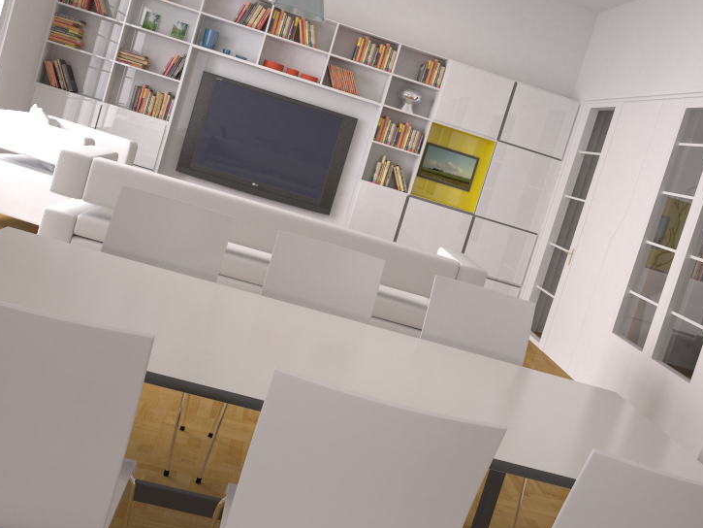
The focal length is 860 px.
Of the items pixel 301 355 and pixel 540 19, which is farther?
pixel 540 19

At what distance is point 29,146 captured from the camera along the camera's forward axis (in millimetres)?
6308

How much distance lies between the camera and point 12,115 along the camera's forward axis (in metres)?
6.32

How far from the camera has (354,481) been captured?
1.72 m

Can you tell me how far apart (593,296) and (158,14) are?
518cm

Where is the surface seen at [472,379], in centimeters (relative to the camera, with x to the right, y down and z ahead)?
(41, 39, 293)

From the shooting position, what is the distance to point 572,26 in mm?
9214

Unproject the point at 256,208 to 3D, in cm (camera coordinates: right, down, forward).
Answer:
(-56, -33, 511)

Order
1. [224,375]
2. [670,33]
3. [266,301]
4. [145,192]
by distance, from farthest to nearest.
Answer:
[670,33] → [145,192] → [266,301] → [224,375]

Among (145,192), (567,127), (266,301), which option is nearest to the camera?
(266,301)

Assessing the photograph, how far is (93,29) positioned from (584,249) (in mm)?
5348

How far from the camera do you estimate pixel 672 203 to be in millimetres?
6364

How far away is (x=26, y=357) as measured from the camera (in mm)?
1606

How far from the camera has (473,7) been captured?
29.9 feet

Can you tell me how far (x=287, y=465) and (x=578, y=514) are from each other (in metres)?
0.61

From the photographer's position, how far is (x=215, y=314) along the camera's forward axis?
277cm

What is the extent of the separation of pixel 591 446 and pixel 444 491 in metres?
0.93

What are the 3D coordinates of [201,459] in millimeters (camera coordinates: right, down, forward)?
(-591, 772, 3476)

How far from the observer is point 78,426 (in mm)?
1686

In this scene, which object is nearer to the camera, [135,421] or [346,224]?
[135,421]

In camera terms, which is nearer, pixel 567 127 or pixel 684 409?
pixel 684 409

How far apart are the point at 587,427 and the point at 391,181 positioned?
6.70 m

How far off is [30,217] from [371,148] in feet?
12.8
